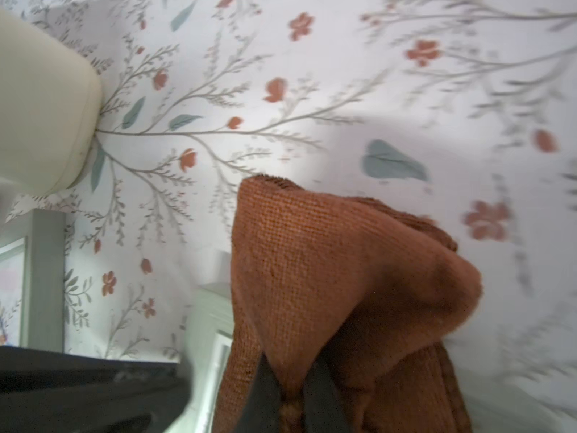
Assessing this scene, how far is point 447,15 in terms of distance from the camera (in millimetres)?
118

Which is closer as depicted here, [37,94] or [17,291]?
[37,94]

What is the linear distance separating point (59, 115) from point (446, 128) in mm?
260

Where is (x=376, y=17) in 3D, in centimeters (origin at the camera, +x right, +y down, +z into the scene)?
(4.9, -10.3, 13.2)

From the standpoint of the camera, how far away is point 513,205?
0.099 meters

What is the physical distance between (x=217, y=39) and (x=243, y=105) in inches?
2.33

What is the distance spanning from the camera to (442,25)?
0.118m

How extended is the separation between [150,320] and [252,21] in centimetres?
20.1

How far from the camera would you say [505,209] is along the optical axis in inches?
3.94

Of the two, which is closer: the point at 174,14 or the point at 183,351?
the point at 183,351

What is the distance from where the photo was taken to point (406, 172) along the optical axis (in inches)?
4.58

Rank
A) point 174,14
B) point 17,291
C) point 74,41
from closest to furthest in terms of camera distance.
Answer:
point 174,14 → point 17,291 → point 74,41

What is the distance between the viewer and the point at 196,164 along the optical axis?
167mm

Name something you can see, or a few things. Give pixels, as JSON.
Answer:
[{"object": "cloth", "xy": [323, 263]}]

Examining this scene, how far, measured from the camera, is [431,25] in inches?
4.74

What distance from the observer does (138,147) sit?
19.2 centimetres

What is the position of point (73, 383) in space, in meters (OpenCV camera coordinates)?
(-0.081, 0.059, 0.094)

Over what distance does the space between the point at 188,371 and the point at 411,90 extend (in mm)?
180
